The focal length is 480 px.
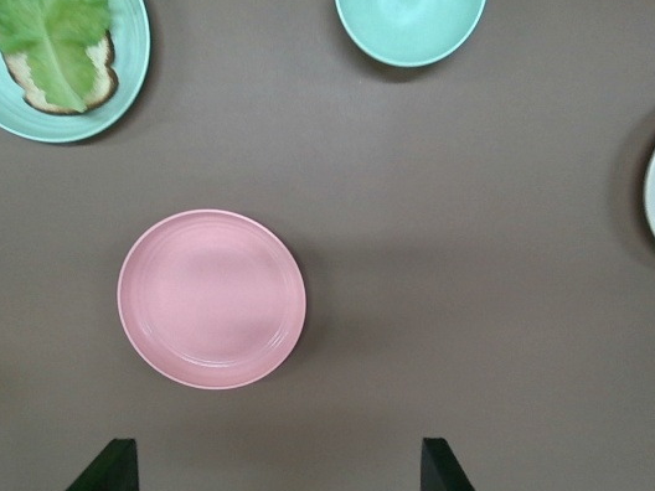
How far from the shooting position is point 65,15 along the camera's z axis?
44.0cm

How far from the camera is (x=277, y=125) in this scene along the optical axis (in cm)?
49.4

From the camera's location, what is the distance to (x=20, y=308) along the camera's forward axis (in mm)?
516

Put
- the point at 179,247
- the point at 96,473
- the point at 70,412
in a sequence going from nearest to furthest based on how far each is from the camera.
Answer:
the point at 96,473, the point at 179,247, the point at 70,412

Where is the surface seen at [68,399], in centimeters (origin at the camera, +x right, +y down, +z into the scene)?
(-30.1, 17.9, 53.7)

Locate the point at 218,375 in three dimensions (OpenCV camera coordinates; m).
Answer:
(-0.121, 0.144, 0.523)

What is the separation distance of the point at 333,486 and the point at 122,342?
0.30 meters

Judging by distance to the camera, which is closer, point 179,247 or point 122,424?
point 179,247

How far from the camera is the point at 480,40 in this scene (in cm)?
48.8

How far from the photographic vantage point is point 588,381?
55.9 centimetres

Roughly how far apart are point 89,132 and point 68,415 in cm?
32.7

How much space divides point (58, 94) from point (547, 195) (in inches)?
19.35

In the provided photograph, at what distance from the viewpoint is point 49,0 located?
433 mm

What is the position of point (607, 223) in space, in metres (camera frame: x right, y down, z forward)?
(0.301, -0.023, 0.526)

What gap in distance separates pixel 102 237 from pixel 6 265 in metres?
0.11

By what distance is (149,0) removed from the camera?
469mm

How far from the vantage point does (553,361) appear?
552 millimetres

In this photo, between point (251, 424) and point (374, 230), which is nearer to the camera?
point (374, 230)

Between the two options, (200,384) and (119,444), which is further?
(200,384)

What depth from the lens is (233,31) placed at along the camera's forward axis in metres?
0.48

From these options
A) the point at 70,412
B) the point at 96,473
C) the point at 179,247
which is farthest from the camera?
the point at 70,412

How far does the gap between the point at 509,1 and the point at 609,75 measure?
12.7 centimetres

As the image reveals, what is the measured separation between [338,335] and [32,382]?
355 millimetres
